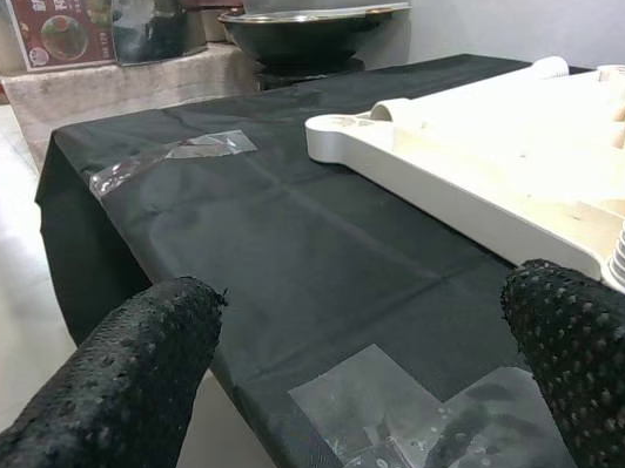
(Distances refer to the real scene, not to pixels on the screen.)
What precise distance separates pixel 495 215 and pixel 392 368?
0.446 ft

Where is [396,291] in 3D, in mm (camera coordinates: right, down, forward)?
(48, 32, 268)

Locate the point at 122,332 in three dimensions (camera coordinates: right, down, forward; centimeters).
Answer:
(-2.9, 1.5, 7.4)

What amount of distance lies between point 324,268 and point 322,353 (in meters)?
0.07

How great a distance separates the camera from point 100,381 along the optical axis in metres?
0.06

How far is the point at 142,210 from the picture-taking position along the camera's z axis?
37.7 centimetres

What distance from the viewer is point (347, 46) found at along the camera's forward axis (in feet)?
3.31

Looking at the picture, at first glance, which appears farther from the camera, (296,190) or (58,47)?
(58,47)

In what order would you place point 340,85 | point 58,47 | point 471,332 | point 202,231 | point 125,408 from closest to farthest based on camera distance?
point 125,408 → point 471,332 → point 202,231 → point 340,85 → point 58,47

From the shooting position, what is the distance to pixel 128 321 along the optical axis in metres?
0.08

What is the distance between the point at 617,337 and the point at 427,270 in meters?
0.22

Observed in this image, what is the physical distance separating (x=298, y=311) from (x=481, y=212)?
0.14m

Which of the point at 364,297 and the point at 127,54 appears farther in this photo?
the point at 127,54

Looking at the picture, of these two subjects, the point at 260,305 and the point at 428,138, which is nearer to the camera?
the point at 260,305

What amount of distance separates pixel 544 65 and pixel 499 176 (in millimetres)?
369

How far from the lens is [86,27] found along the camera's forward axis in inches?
40.56

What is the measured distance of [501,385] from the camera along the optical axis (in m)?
0.20

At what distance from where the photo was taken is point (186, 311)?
8.6cm

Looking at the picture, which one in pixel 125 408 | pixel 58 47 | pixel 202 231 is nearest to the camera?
pixel 125 408

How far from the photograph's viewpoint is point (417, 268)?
11.45 inches

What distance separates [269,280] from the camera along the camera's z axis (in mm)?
280

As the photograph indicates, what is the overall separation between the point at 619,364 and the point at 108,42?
1.19 meters

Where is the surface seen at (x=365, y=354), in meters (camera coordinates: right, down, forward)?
(0.026, 0.057, 0.224)
